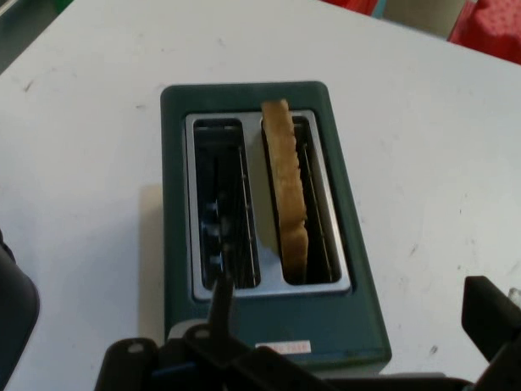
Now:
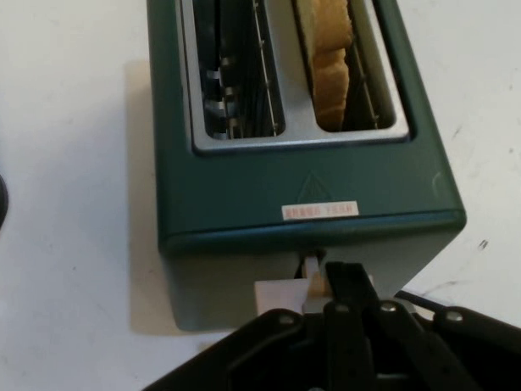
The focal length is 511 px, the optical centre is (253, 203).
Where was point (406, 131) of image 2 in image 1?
[349, 285]
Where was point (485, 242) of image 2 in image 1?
[435, 347]
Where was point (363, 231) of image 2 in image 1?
[314, 364]
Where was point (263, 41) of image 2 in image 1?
[247, 205]
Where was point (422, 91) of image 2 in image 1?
[362, 251]
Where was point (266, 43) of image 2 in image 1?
[250, 208]
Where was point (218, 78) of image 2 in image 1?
[215, 208]
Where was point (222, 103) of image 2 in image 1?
[217, 229]
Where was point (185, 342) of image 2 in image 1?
out of view
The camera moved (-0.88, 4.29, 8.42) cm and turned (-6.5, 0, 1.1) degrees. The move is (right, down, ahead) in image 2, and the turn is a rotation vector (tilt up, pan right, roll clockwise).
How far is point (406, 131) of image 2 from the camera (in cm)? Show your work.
Match in image 1: (349, 285)
Lens distortion: small
With the camera's turn undone = (349, 285) rotated by (6.5, 0, -1.1) degrees = (349, 225)
Disparity in y = 225 - 131 = 94 px
Pixels from centre = 225 - 203 = 22 px
Depth = (focal length * move down - pixels from centre * move ahead) / disparity = (511 * 4.29 - 22 * 8.42) / 94 = (2192.19 - 185.24) / 94 = 2006.95 / 94 = 21.4 cm
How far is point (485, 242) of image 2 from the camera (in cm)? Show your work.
Match in image 1: (435, 347)
Lens distortion: small
With the camera's turn undone = (435, 347) rotated by (6.5, 0, -1.1) degrees = (433, 283)
Disparity in x = 433 - 485 = -52 px
Pixels from centre = 433 - 253 = 180 px
Depth = (focal length * move right - pixels from centre * move ahead) / disparity = (511 * (-0.88) - 180 * 8.42) / (-52) = (-449.68 - 1515.6) / (-52) = -1965.28 / (-52) = 37.8 cm
